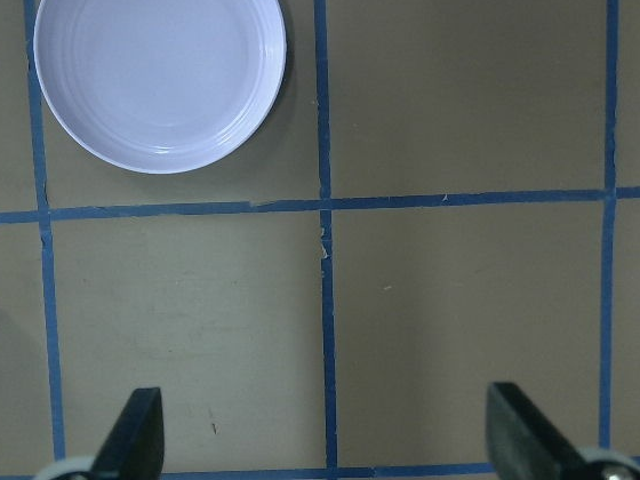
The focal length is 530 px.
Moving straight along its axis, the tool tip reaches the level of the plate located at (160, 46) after 12 inches.
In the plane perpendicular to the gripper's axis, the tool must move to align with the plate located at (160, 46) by 5 inches left and 6 inches up.
